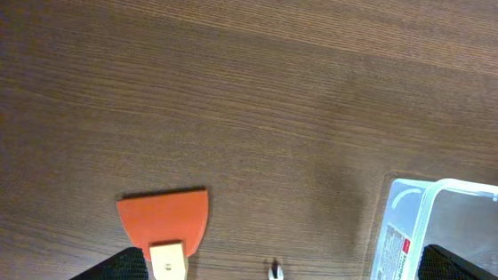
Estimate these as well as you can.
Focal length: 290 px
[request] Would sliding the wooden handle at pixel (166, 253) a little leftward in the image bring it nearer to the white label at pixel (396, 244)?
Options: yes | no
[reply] no
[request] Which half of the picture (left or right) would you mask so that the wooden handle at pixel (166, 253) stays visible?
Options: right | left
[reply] right
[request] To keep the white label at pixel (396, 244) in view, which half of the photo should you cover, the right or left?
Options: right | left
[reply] left
